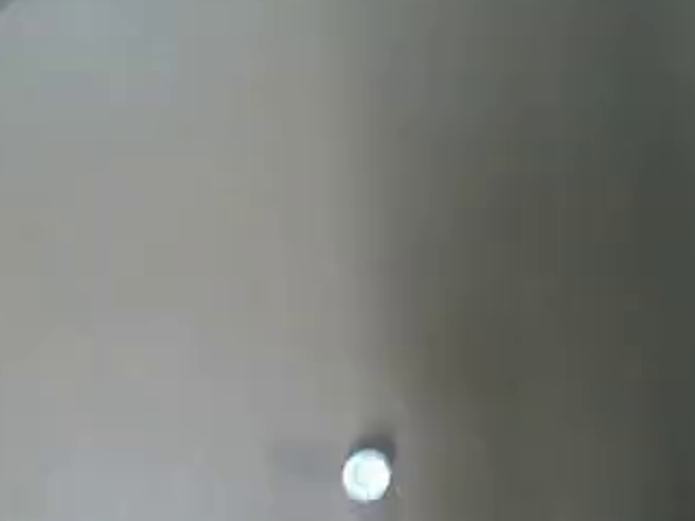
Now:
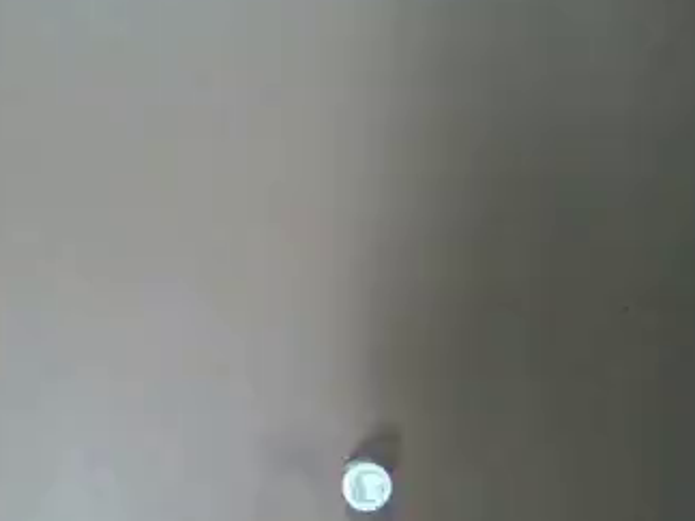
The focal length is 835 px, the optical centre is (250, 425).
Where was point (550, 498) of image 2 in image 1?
[546, 462]
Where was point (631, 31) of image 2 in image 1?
[545, 18]
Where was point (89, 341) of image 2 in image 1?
[90, 382]
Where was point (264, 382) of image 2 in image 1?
[258, 394]
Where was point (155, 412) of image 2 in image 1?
[160, 438]
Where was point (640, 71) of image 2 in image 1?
[559, 53]
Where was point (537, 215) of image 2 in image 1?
[487, 199]
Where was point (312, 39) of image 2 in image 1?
[252, 75]
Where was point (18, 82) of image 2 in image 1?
out of view
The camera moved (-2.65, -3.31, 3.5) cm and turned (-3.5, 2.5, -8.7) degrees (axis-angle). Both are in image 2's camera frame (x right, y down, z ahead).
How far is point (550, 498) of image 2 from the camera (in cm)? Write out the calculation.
In image 1: (546, 462)
Lens distortion: small
Corrected for the turn = (546, 462) rotated by (3.5, -2.5, 8.7) degrees = (500, 452)
Shift in x = 500 - 550 = -50 px
Pixels from centre = 500 - 250 = 250 px
Depth = (focal length × move right - pixels from centre × move ahead) / shift = (835 × (-2.65) - 250 × 3.5) / (-50) = (-2212.75 - 875) / (-50) = -3087.75 / (-50) = 61.8 cm
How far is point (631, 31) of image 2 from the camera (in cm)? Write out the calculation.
In image 1: (545, 18)
Lens distortion: small
Corrected for the turn = (545, 18) rotated by (3.5, -2.5, 8.7) degrees = (575, 8)
Shift in x = 575 - 631 = -56 px
Pixels from centre = 575 - 250 = 325 px
Depth = (focal length × move right - pixels from centre × move ahead) / shift = (835 × (-2.65) - 325 × 3.5) / (-56) = (-2212.75 - 1137.5) / (-56) = -3350.25 / (-56) = 59.8 cm
